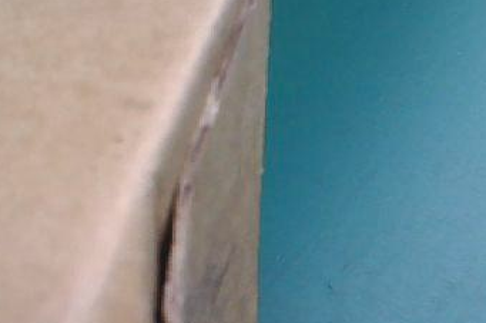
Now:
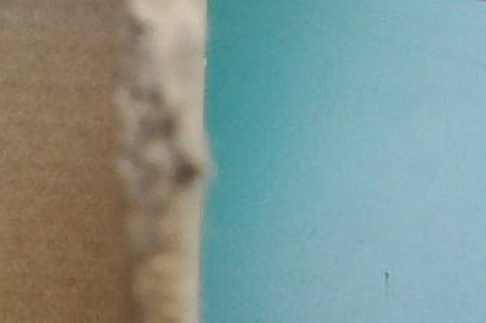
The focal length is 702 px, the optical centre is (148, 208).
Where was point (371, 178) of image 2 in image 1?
out of view
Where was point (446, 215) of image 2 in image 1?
out of view
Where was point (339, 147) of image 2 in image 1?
out of view
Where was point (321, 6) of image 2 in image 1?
out of view
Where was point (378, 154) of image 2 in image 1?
out of view
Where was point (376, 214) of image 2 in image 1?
out of view
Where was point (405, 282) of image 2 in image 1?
out of view
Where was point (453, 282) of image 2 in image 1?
out of view
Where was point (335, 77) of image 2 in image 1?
out of view
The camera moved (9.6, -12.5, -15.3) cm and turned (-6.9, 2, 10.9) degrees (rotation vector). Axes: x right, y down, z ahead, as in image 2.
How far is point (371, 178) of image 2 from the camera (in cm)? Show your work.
In image 1: out of view, so can't triangulate
Depth ~ 44.4 cm
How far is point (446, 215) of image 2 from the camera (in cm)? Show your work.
In image 1: out of view, so can't triangulate
Depth ~ 42.4 cm
